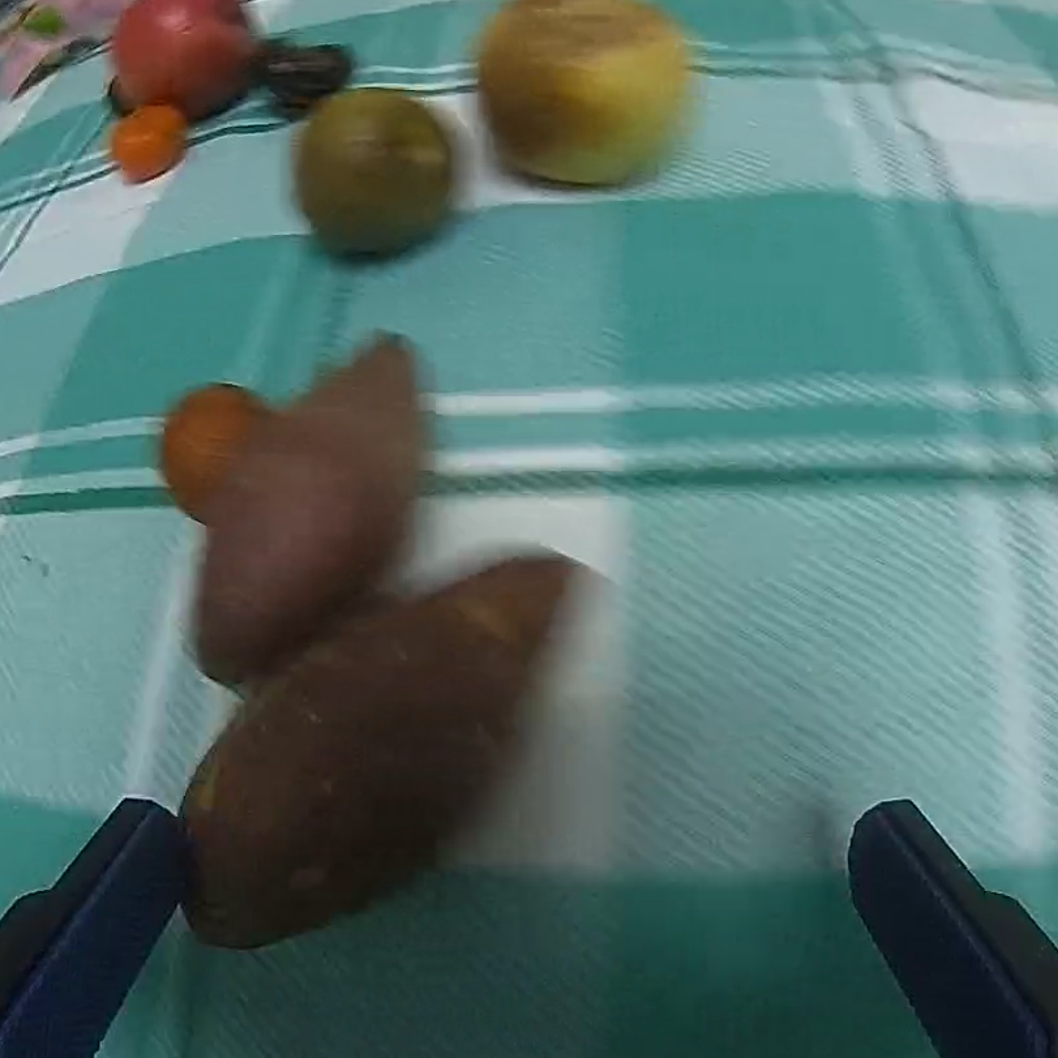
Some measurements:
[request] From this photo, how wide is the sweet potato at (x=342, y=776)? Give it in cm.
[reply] 3.7
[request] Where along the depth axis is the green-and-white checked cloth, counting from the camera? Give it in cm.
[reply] 15.3
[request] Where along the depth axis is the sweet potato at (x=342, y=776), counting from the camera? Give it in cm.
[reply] 11.3
